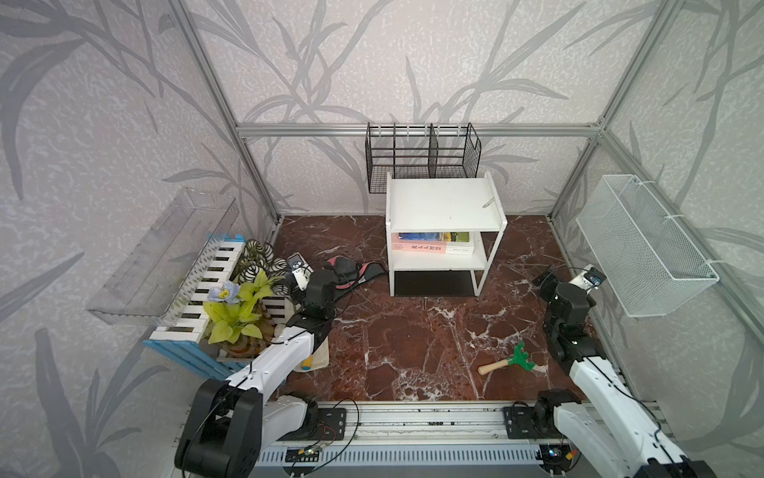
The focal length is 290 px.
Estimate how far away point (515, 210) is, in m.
1.27
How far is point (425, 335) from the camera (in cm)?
90.7
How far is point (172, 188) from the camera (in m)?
0.73
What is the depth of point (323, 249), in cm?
112.4
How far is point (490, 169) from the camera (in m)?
1.12
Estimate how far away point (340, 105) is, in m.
0.92
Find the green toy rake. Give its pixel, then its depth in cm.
(520, 358), 86.1 cm
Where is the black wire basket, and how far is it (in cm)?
(399, 149), 104.4 cm
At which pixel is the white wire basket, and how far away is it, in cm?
(639, 266), 80.4 cm
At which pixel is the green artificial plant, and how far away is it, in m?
(230, 306), 0.725 m
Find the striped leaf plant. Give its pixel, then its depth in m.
(256, 258), 0.782 m
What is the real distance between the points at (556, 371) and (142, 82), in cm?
126.2
